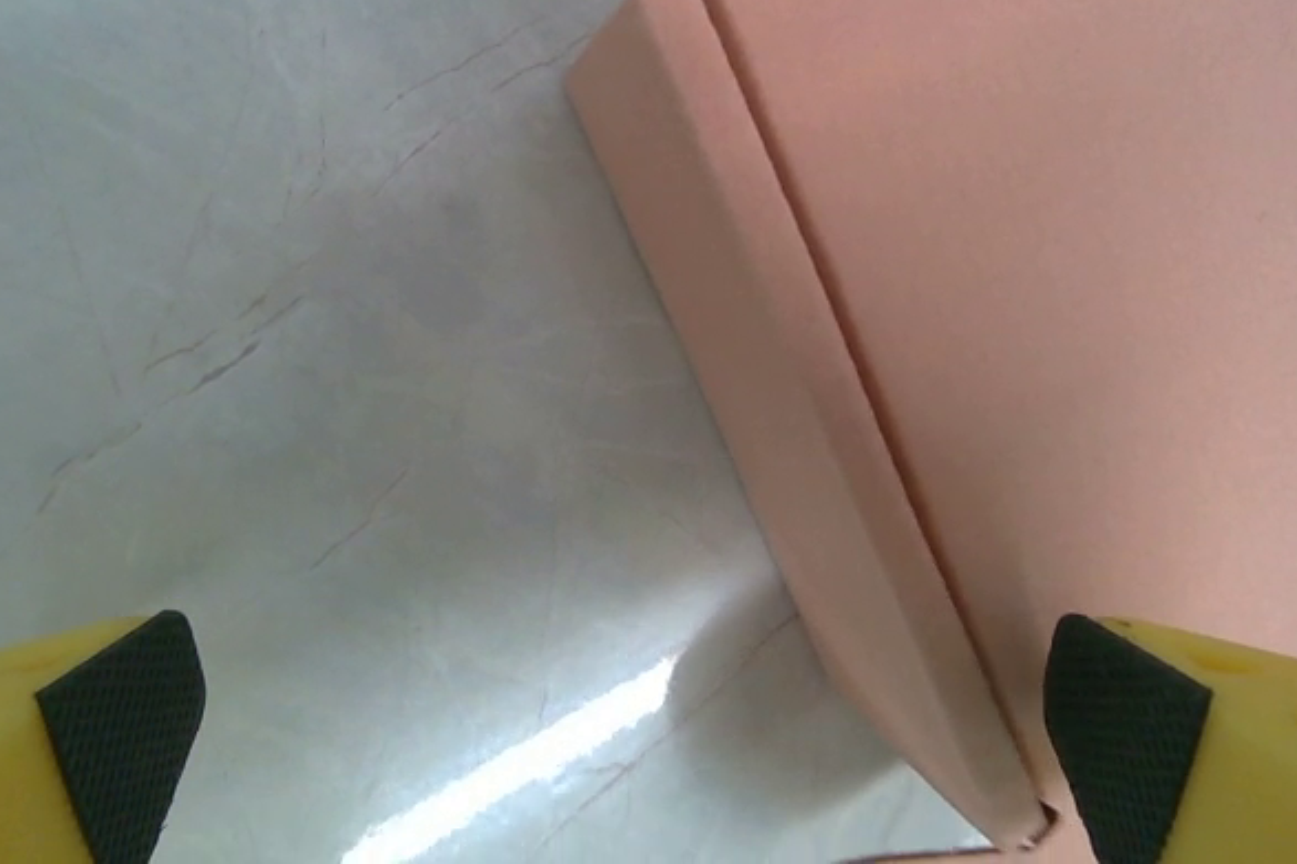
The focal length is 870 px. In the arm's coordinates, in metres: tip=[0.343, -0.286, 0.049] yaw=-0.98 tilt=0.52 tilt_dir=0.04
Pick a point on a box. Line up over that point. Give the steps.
Box: pixel (964, 135)
Spot straight below the gripper: (558, 584)
Gap right in the picture ≈ 0.031 m
Gap up in the picture ≈ 0.056 m
Picture right, in the arm's axes = (cos(yaw), sin(yaw)) = (cos(-0.98), sin(-0.98)) = (0.557, -0.830)
Picture up, in the arm's axes = (-sin(yaw), cos(yaw)) = (0.830, 0.557)
Move = gap right × picture right + gap up × picture up = 0.031 × (0.557, -0.830) + 0.056 × (0.830, 0.557) = (0.064, 0.005) m
Target = tip + move = (0.343, -0.286) + (0.064, 0.005) = (0.407, -0.281) m
Length of the move = √(0.064² + 0.005²) = 0.064 m
Lined up to begin with (within 0.02 m)? 0.064 ≥ 0.02, so no
